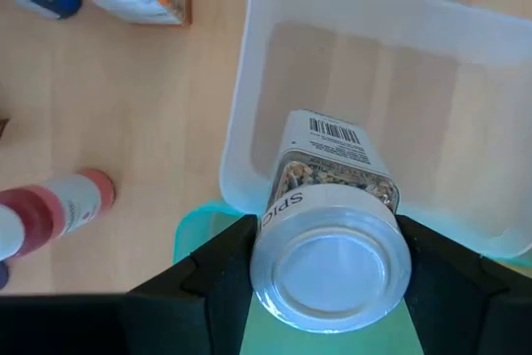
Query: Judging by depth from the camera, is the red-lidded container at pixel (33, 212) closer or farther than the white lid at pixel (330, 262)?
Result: Farther
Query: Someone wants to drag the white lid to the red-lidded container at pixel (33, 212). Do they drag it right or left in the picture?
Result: Left
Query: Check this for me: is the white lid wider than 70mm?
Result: No
